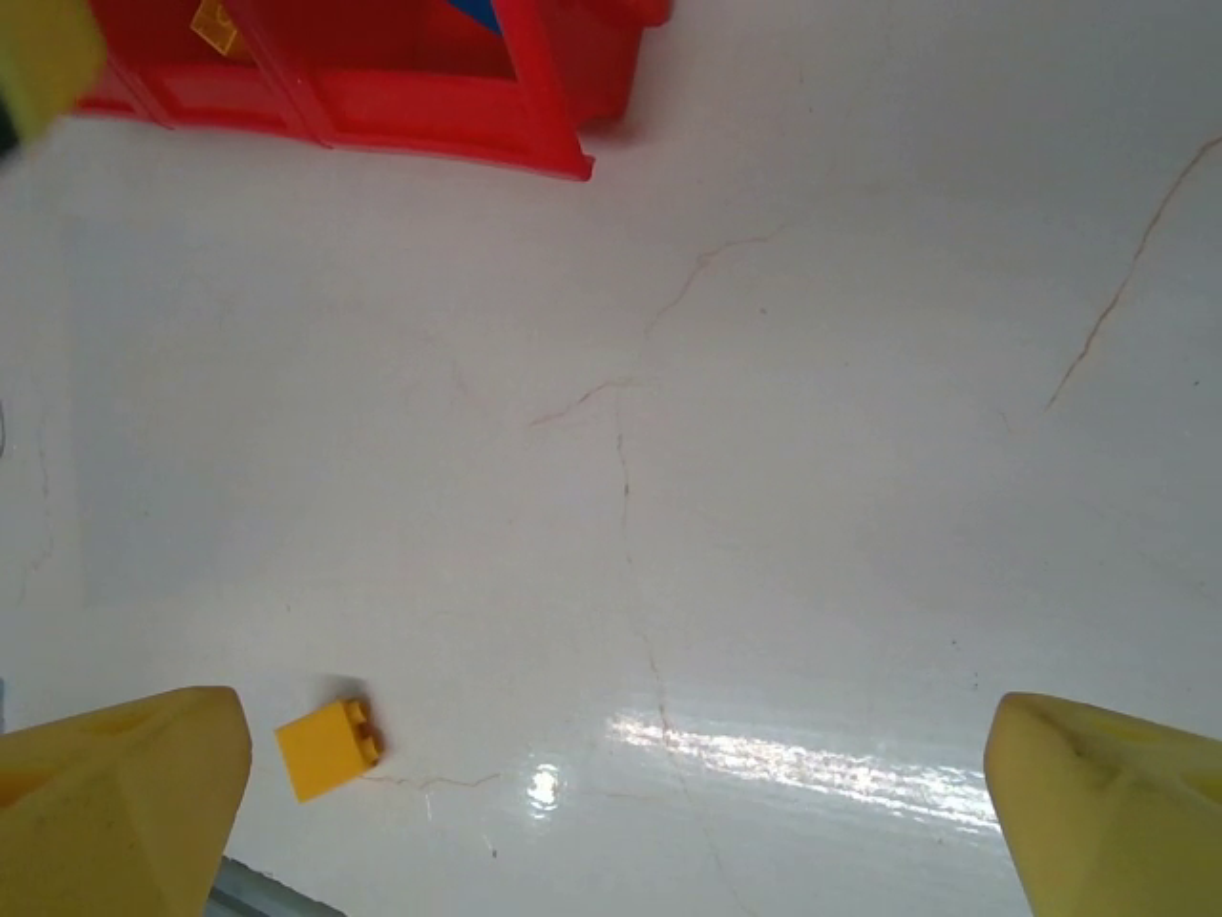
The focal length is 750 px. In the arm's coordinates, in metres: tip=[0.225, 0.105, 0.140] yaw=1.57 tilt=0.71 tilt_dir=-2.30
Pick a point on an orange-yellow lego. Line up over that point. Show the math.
Orange-yellow lego: pixel (329, 746)
Spot straight below the gripper: (875, 574)
Gap right in the image: about -0.214 m
Gap up in the image: about -0.090 m
Image right, in the arm's axes = (cos(yaw), sin(yaw)) = (cos(1.57), sin(1.57)) = (0.001, 1.000)
Image up, in the arm's axes = (-sin(yaw), cos(yaw)) = (-1.000, 0.001)
Move = gap right * image right + gap up * image up = -0.214 * (0.001, 1.000) + (-0.090) * (-1.000, 0.001) = (0.090, -0.214) m
Target = tip + move = (0.225, 0.105) + (0.090, -0.214) = (0.315, -0.109) m
Distance to move = sqrt(0.090^2 + (-0.214)^2) = 0.232 m
Already lined up (within 0.02 m)? 0.232 >= 0.02, so no
